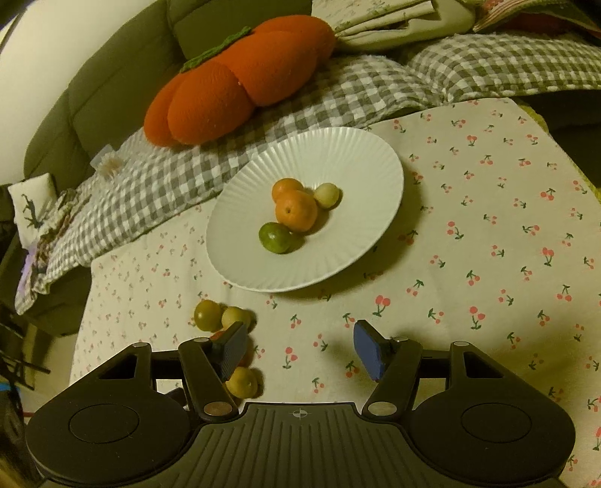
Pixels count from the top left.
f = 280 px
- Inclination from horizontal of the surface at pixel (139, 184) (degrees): 20
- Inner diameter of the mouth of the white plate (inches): 8
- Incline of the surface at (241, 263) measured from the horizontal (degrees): 31
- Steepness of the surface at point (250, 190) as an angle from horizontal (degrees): 27
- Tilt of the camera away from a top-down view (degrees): 43
